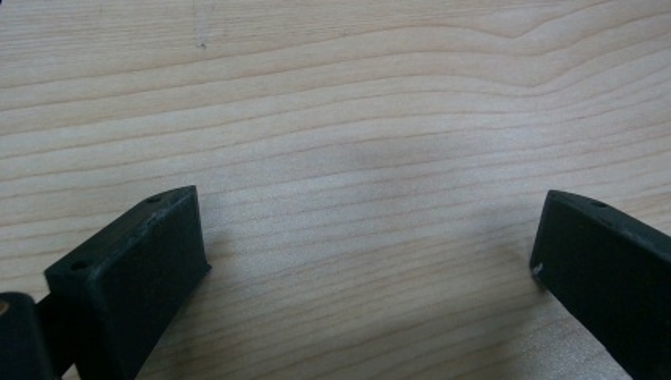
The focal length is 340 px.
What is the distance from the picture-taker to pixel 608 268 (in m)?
0.067

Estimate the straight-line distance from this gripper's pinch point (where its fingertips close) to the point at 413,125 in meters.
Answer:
0.034

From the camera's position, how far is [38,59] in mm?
128

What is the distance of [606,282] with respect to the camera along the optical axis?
0.068m

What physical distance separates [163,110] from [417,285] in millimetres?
101

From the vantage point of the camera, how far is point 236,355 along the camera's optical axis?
87 millimetres

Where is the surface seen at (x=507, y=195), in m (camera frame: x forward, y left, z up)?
(0.106, -0.053, -0.002)

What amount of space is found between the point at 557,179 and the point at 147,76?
0.145 m

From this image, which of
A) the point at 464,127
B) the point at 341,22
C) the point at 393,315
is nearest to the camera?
the point at 393,315

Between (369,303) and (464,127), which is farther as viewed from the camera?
(464,127)

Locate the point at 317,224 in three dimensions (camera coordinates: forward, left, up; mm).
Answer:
(102, 5, -10)

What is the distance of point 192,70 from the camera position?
0.415 feet

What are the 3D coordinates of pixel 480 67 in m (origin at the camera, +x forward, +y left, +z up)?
(0.128, -0.054, 0.046)

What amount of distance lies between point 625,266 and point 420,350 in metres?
0.049

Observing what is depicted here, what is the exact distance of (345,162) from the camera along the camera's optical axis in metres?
0.111

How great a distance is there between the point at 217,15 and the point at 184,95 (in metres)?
0.042

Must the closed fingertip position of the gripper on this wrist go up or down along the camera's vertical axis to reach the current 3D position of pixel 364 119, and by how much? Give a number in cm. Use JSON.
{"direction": "up", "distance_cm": 3.2}

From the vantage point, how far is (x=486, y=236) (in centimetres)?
10.1

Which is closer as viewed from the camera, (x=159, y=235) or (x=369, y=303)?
(x=159, y=235)

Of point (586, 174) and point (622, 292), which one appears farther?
point (586, 174)

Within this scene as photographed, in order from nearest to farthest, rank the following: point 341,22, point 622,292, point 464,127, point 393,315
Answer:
point 622,292 → point 393,315 → point 464,127 → point 341,22

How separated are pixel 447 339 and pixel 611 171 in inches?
3.06

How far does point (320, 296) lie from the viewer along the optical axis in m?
0.093

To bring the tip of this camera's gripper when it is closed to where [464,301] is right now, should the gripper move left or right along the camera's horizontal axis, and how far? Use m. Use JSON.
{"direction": "right", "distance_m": 0.025}

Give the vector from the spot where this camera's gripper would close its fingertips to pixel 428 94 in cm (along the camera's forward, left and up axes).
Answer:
(0.9, -2.3, 4.2)

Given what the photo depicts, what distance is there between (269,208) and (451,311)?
0.059 meters

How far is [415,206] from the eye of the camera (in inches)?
4.10
